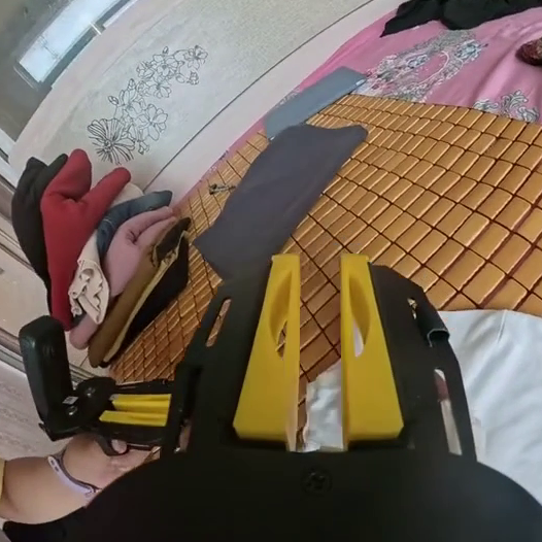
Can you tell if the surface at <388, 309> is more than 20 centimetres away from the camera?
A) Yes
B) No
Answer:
B) No
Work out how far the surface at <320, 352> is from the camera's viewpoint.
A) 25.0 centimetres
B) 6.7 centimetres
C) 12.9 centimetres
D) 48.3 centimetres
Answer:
A) 25.0 centimetres
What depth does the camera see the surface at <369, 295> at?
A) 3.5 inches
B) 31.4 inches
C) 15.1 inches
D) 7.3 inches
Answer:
A) 3.5 inches
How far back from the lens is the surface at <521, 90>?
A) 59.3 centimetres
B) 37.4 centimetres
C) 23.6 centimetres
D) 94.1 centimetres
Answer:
C) 23.6 centimetres
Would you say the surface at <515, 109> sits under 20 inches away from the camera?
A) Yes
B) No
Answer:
A) Yes
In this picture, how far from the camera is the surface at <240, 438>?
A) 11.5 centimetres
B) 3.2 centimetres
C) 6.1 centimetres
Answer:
C) 6.1 centimetres
